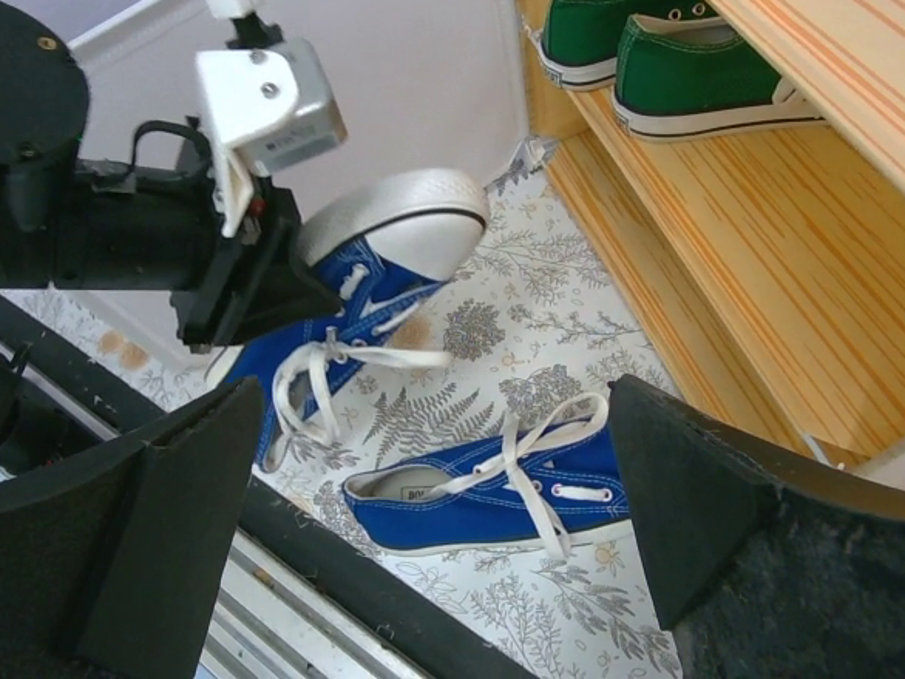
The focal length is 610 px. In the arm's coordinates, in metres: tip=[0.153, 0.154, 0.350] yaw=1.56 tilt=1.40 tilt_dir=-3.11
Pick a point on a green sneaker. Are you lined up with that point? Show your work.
Green sneaker: at (694, 81)
Going straight down, the gripper lands at: (542, 571)
Error right in the image: about 0.132 m
Error up in the image: about 0.261 m
Image right, in the arm's axes = (cos(yaw), sin(yaw)) = (cos(1.56), sin(1.56)) = (0.011, 1.000)
Image up, in the arm's axes = (-sin(yaw), cos(yaw)) = (-1.000, 0.011)
Move = error right * image right + error up * image up = 0.132 * (0.011, 1.000) + 0.261 * (-1.000, 0.011) = (-0.260, 0.135) m
New position = tip + move = (0.153, 0.154) + (-0.260, 0.135) = (-0.107, 0.289) m
Length of the move = sqrt((-0.260)^2 + 0.135^2) = 0.293 m
Lined up (within 0.02 m)? 0.293 >= 0.02, so no
